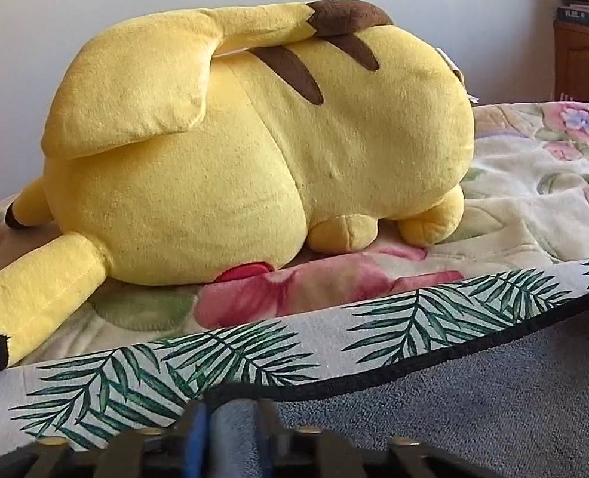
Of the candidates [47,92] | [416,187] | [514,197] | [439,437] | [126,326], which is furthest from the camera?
[47,92]

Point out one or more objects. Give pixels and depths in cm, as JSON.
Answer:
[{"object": "bed", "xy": [545, 182], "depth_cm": 48.7}]

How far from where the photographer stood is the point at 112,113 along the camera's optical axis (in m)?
0.256

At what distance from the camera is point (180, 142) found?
0.289 m

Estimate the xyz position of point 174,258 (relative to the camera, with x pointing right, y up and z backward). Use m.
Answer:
(-0.083, -0.013, -0.303)

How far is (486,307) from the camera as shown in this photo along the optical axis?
0.261 metres

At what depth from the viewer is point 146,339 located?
28.9 centimetres

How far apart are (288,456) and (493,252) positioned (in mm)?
325

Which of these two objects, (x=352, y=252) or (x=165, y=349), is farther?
(x=352, y=252)

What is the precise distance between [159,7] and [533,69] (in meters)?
1.262

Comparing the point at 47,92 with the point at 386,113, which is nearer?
the point at 386,113

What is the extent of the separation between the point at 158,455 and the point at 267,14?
1.068ft

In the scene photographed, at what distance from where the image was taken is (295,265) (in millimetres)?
355

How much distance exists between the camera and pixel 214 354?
0.237 metres

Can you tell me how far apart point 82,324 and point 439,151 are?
30.7 cm

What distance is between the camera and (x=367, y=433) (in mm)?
177

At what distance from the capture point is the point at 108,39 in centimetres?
28.1

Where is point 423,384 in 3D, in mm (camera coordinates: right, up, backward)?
(64, -68, -201)
